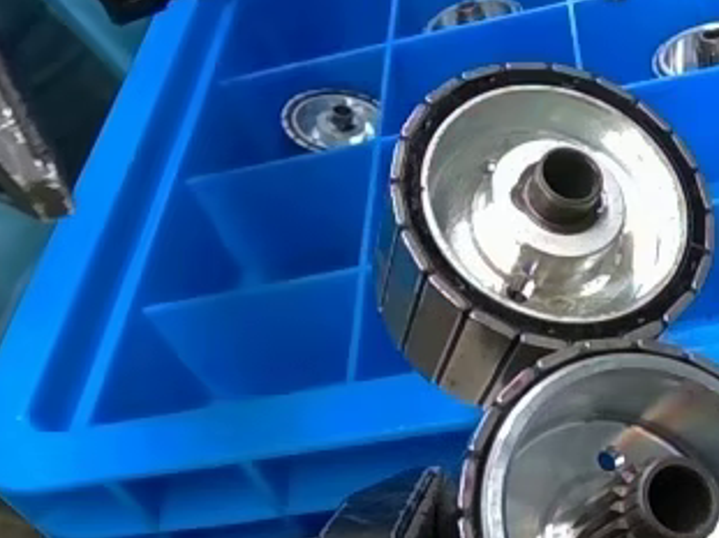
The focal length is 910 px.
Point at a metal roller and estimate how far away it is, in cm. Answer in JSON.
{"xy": [549, 222], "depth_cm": 9.3}
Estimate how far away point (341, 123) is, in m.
0.272
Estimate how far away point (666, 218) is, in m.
0.098
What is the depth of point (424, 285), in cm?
9.0
